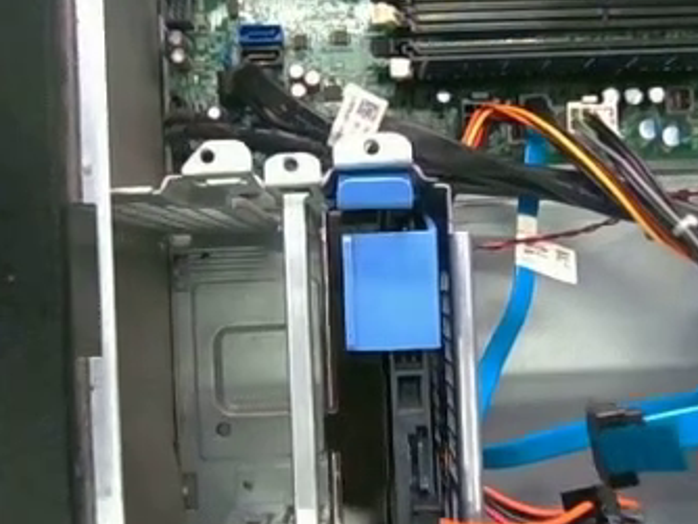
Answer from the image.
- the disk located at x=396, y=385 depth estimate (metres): 0.188
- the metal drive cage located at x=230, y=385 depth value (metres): 0.339
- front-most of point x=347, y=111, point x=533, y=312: point x=347, y=111
